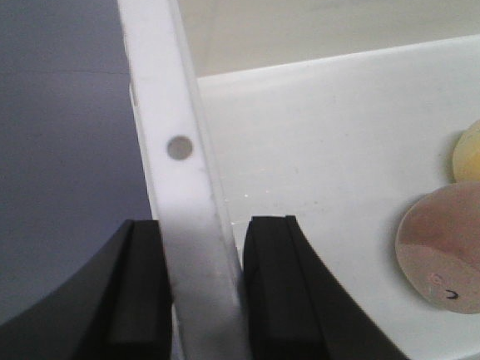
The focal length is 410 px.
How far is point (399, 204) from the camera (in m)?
0.331
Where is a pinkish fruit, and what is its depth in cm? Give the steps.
Pixel: (444, 252)
Edges: (440, 189), (440, 306)
Size in pixels = 306 - 189 = 117 px
Actual size: about 7.6 cm
Distance from the camera = focal length * actual size / size in pixels = 410 * 7.6 / 117 = 26.6 cm
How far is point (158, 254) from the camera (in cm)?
9.3
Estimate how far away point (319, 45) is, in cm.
35.0
